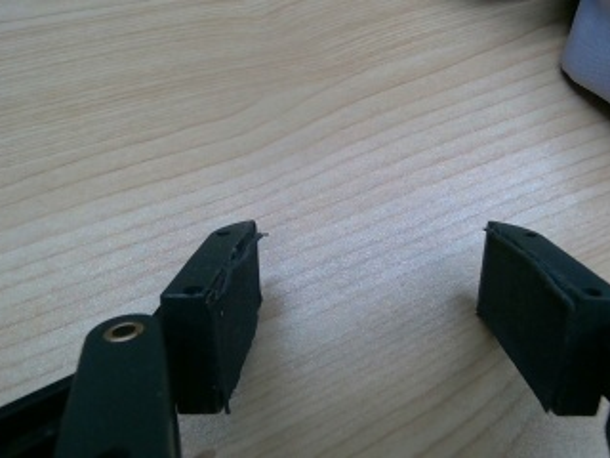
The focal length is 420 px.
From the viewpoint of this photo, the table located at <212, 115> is 5.7 inches away.
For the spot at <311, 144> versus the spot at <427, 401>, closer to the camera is the spot at <427, 401>.
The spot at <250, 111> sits 5.7 inches from the camera.
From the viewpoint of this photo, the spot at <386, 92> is 5.8 inches away.
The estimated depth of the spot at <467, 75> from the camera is 5.9 inches.
